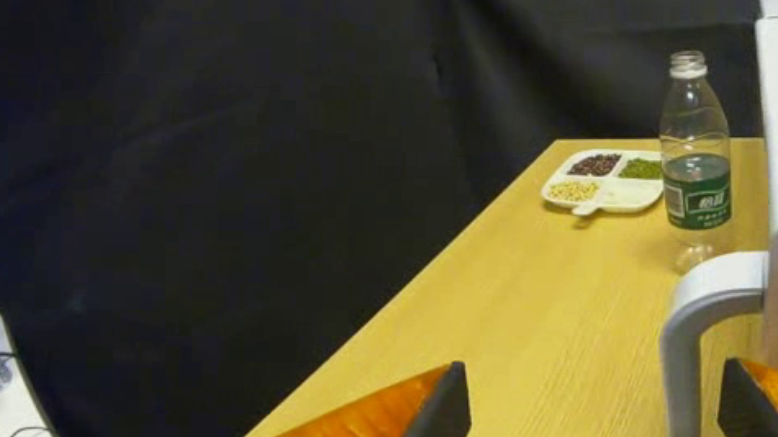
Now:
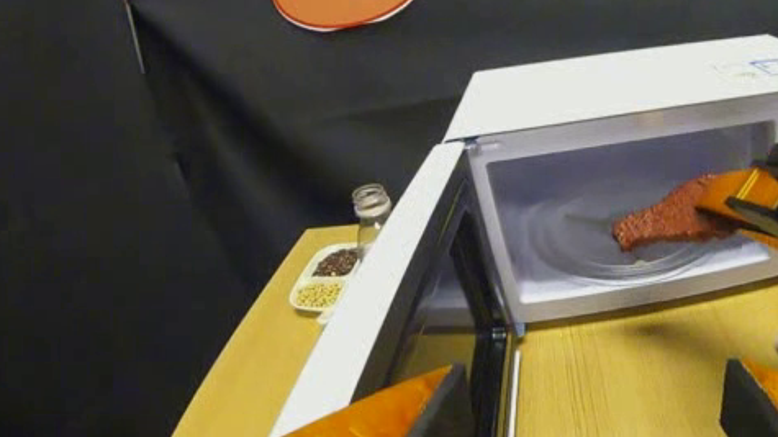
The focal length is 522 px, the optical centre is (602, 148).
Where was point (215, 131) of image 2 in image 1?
[474, 39]
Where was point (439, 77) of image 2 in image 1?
[710, 5]
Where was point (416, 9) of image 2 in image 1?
out of view
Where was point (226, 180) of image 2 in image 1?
[478, 88]
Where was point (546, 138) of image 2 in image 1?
out of view
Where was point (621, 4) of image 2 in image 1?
out of view
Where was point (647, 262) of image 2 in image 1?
out of view
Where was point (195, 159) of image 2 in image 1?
[448, 64]
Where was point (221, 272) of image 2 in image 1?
[452, 177]
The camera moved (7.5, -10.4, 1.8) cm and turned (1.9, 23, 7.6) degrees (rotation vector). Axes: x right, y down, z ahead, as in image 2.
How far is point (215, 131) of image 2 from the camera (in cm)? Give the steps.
In image 1: (474, 39)
Lens distortion: too large to triangulate
Depth ~ 70.7 cm
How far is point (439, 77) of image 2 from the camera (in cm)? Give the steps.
In image 1: (710, 5)
Lens distortion: too large to triangulate
Depth ~ 77.8 cm
